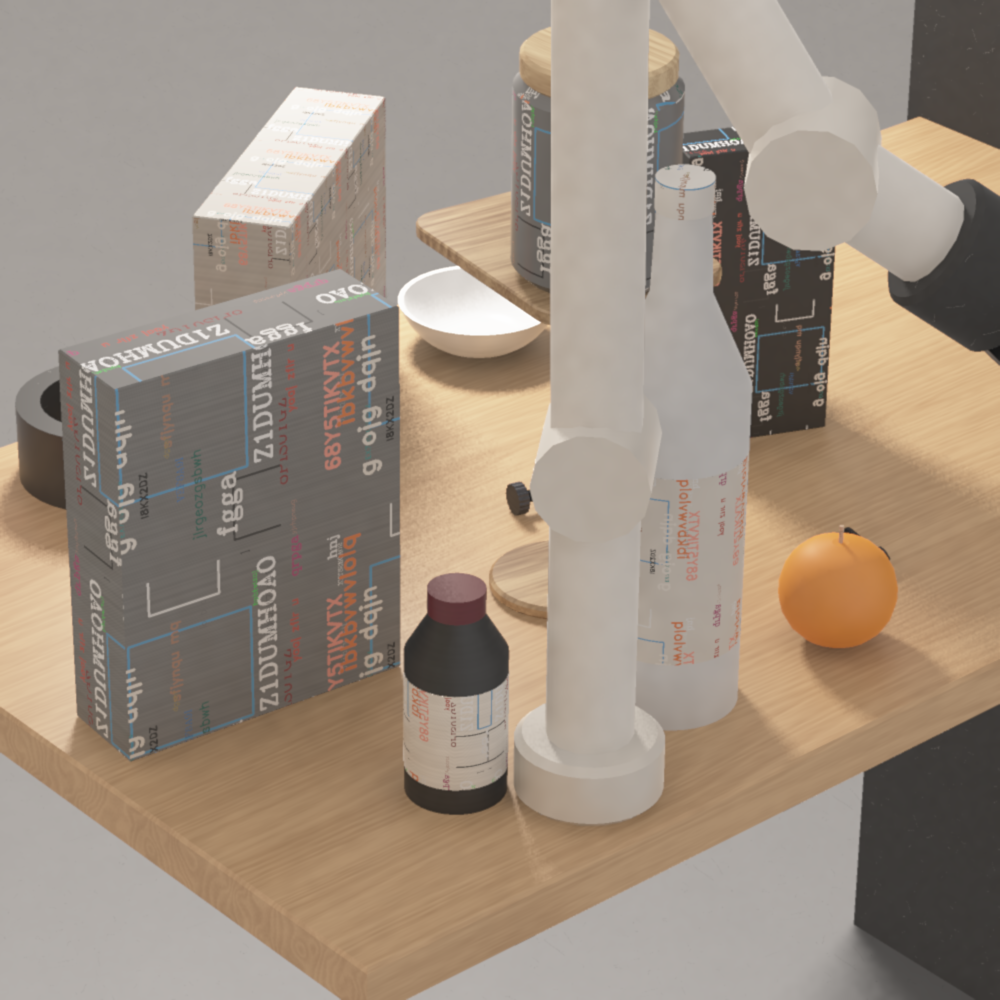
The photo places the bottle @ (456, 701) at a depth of 1.9 m.
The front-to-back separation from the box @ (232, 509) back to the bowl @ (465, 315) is 0.5 m.
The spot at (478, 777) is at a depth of 1.9 m.
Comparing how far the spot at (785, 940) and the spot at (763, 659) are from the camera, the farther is the spot at (785, 940).
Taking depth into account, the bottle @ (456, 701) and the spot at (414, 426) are 0.4 m apart.
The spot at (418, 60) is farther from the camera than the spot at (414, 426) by 2.4 m.
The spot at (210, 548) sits 1.9 m from the camera.
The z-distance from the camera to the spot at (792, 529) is 2.2 m.
